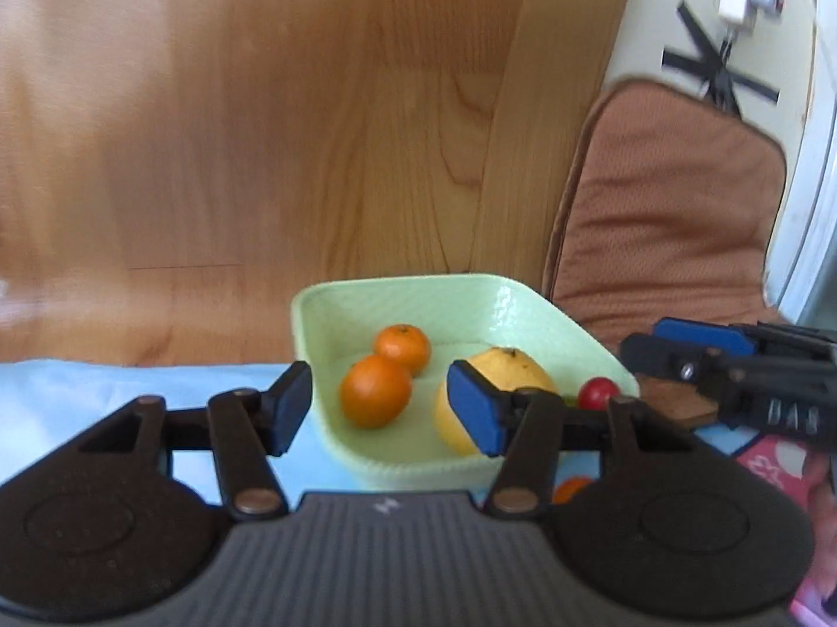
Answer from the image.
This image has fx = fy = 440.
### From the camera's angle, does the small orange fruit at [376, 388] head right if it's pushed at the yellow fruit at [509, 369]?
Yes.

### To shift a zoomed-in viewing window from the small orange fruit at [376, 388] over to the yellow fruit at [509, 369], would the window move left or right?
Right.

